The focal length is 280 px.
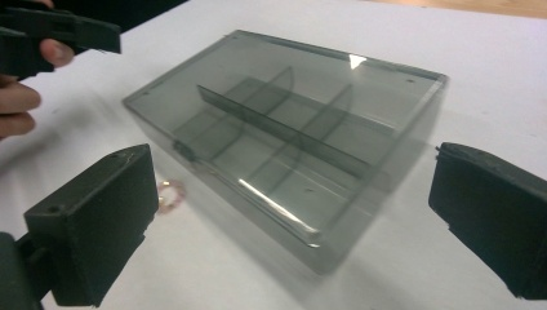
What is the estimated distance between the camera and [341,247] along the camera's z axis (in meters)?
0.149

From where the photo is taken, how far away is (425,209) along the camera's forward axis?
155mm

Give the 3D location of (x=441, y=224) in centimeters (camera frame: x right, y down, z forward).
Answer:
(9.0, 3.7, 14.8)

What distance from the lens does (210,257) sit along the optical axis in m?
0.161

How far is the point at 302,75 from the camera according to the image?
0.235m

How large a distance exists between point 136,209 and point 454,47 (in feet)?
0.968

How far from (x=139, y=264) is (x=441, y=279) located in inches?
6.42

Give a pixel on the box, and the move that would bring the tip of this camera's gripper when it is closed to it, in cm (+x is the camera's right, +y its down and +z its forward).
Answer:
[290, 141], offset (0.4, -1.6, 9.2)

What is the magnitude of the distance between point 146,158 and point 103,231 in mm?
24

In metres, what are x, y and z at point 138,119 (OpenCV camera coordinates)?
(-0.098, -0.026, 0.204)

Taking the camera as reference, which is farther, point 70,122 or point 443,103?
point 70,122

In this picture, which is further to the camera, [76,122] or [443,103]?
[76,122]

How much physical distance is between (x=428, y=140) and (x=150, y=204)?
17.8 centimetres

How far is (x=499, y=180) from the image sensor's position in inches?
2.66

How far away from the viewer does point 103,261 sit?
0.206 ft

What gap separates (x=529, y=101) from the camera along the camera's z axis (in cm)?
19.4

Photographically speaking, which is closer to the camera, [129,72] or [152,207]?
[152,207]

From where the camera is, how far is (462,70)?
0.758 feet
